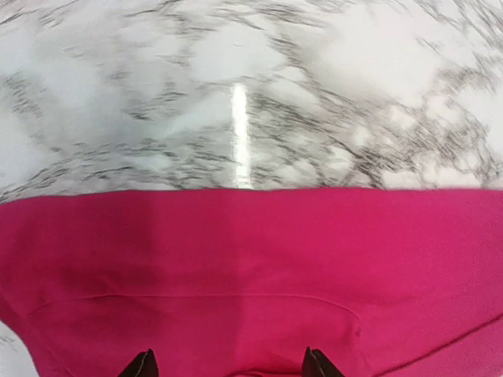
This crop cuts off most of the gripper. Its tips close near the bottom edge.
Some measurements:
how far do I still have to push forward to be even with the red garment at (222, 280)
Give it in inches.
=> 2.9
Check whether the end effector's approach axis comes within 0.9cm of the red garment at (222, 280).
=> no
